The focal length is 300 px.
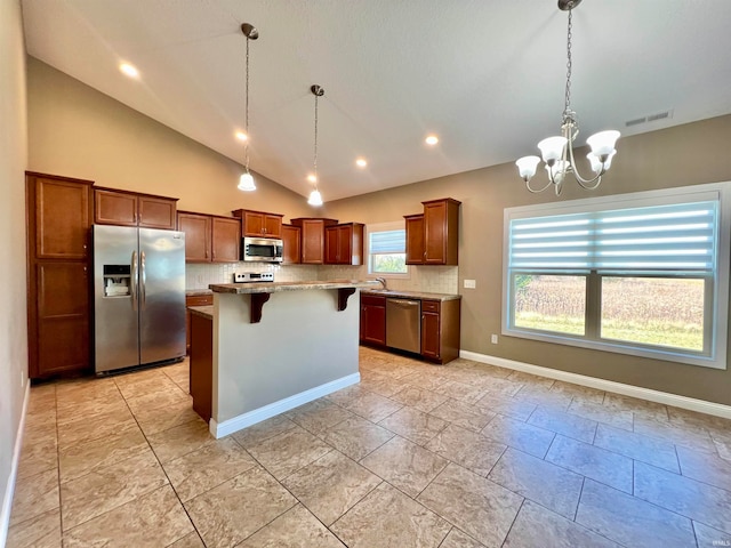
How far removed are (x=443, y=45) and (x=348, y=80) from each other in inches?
40.2

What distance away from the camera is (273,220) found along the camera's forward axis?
5.73 meters

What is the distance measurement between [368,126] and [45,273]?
4.11 meters

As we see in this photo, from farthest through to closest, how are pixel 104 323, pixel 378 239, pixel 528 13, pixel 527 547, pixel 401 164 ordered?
pixel 378 239 → pixel 401 164 → pixel 104 323 → pixel 528 13 → pixel 527 547

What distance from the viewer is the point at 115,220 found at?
12.5ft

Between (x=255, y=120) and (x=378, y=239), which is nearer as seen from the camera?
(x=255, y=120)

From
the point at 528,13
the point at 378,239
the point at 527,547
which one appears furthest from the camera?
the point at 378,239

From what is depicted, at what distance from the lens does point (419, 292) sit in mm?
5047

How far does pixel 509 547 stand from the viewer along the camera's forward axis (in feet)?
4.93

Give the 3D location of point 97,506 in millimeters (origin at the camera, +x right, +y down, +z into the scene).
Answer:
(-1521, 1320, 1719)

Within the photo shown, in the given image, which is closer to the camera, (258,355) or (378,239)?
(258,355)

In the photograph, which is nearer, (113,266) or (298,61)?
(298,61)

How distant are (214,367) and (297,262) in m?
3.91

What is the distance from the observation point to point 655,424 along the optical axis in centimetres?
271

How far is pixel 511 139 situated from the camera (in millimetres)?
3621

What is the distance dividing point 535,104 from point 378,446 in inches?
137

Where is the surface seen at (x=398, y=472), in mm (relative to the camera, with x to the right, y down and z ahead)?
(220, 1340, 2047)

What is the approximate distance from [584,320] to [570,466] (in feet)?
6.72

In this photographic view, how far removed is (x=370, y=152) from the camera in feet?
14.7

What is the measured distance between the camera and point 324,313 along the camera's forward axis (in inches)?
125

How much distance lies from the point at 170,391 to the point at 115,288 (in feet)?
5.05

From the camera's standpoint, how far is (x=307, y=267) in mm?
6738

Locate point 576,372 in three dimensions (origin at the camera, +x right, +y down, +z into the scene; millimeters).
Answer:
(2538, 1190, 3646)
